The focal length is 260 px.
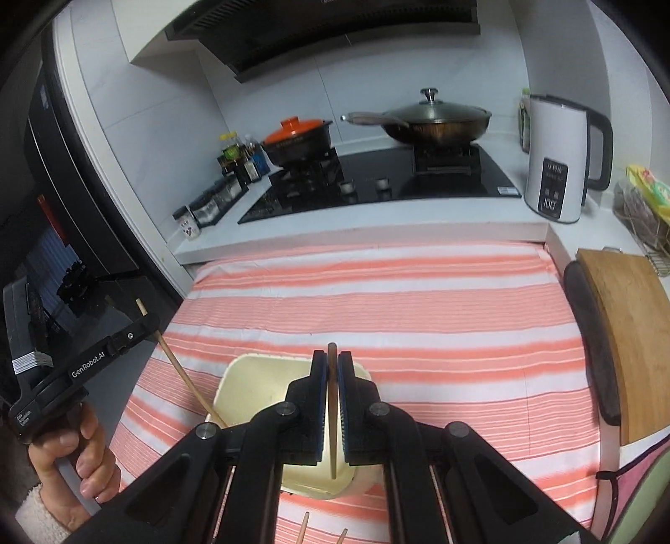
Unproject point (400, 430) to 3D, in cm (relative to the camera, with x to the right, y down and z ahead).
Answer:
(2.1, 4.2, 6.7)

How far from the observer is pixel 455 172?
56.4 cm

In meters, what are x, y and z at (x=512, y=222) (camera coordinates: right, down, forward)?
(0.348, -0.127, 0.391)

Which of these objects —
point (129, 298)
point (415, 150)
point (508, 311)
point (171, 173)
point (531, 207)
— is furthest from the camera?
point (129, 298)

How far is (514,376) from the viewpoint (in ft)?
0.862

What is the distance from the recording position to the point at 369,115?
382 millimetres

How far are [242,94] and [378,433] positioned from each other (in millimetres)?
1194

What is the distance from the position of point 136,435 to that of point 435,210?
774mm

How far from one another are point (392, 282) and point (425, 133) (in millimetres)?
360

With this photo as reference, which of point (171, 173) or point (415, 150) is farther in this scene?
point (171, 173)

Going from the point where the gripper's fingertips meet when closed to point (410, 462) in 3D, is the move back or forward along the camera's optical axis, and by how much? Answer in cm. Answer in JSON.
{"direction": "back", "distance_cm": 7.5}

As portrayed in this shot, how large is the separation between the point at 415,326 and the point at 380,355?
7.0cm

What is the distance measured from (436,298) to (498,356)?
14.2 cm

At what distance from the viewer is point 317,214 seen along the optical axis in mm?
595

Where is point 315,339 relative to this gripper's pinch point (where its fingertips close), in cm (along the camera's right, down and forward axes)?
(-2.5, 4.4, 28.2)

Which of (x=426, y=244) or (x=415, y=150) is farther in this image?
(x=415, y=150)

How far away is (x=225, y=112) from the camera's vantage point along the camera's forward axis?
0.871 metres

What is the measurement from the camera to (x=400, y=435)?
6.4cm

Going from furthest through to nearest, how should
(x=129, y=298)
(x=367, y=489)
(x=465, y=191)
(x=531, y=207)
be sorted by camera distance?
(x=129, y=298)
(x=465, y=191)
(x=531, y=207)
(x=367, y=489)

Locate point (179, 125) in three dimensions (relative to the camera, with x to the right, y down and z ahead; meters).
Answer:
(-0.560, -0.605, 0.685)

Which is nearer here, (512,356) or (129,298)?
(512,356)

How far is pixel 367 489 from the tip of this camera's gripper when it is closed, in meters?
0.225

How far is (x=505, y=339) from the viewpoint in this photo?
0.304 m

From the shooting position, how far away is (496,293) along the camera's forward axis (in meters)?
0.361

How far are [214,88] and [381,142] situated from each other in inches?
30.52

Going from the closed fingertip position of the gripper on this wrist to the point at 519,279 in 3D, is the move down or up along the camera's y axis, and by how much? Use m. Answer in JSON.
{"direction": "up", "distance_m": 0.054}

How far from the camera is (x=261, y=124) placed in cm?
90.2
